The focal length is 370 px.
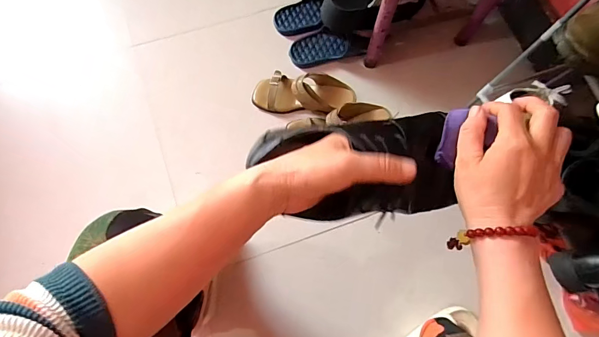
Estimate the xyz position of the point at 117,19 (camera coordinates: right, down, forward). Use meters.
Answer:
(-1.015, -0.832, 2.061)

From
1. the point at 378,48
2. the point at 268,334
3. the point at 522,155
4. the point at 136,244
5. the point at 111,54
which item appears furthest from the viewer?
the point at 111,54

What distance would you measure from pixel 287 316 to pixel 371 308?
17.8cm

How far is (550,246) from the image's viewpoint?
0.710m

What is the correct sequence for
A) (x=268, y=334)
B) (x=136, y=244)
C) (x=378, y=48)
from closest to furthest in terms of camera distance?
(x=136, y=244), (x=268, y=334), (x=378, y=48)

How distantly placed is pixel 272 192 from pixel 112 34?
2.180 meters

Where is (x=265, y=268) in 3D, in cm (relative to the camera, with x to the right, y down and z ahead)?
(-7.5, 21.7, 81.0)

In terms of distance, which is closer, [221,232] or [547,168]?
[221,232]

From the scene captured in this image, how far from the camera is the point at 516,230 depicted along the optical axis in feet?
1.034

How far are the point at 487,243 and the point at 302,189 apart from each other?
16.8cm

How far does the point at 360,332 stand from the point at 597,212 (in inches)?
18.50

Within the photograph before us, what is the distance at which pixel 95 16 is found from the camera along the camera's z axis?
202.8cm

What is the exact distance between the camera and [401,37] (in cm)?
96.0

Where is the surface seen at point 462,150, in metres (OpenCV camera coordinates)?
(0.156, -0.017, 0.356)

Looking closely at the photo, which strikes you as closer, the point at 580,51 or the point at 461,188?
the point at 461,188

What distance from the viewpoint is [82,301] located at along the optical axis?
256mm

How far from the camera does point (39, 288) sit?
0.848 feet

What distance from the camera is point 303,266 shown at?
81.9 cm

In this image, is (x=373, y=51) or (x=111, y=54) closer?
(x=373, y=51)

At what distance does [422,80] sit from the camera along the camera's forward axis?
107.3 cm

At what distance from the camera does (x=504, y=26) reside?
37.74 inches

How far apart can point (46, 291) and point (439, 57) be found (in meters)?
1.039

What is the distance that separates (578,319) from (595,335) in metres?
0.039
